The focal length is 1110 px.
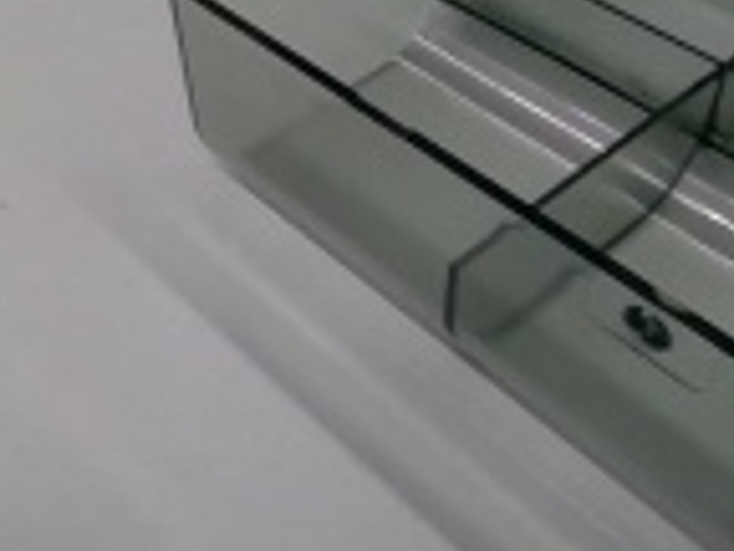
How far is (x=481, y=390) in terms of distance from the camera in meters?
0.175

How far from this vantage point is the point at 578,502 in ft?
0.533

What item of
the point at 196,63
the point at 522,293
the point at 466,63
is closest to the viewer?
the point at 522,293

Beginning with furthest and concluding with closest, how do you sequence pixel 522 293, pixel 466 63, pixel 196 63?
pixel 466 63 > pixel 196 63 > pixel 522 293

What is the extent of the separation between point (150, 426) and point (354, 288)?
0.042 meters

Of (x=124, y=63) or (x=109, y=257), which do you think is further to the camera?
(x=124, y=63)

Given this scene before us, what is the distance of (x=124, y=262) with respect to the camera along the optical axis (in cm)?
19.2

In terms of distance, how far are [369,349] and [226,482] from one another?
3.2 centimetres

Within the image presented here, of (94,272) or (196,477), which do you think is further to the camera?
(94,272)

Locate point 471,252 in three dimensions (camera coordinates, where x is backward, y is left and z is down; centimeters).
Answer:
(-15.1, -1.3, -0.3)

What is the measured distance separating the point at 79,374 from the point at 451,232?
0.066m

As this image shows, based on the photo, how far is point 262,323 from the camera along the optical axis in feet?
0.601

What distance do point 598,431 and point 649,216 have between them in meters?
0.051

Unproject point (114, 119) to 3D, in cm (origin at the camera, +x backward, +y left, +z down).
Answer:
(-21.6, 5.0, -3.1)

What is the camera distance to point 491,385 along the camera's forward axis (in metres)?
0.175

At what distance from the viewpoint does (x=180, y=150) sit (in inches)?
8.26

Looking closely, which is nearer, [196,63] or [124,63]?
[196,63]

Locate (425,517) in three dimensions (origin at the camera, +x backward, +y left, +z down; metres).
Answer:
(-0.161, -0.008, 0.034)

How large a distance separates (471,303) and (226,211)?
0.059 metres

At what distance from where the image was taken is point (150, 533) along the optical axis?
0.159 m

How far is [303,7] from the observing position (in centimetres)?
19.5

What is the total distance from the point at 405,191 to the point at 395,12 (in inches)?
2.83

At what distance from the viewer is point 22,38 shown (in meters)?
0.234
